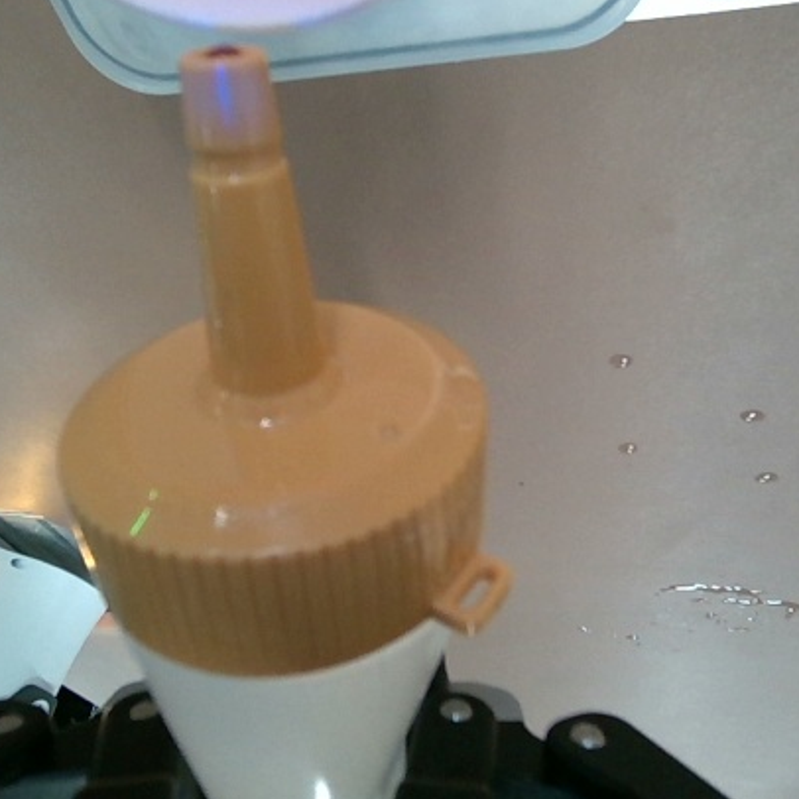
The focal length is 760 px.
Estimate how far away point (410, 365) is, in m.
0.09
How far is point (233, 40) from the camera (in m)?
0.20
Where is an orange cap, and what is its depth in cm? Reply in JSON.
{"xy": [274, 467], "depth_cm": 7.5}
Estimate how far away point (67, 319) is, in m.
0.36
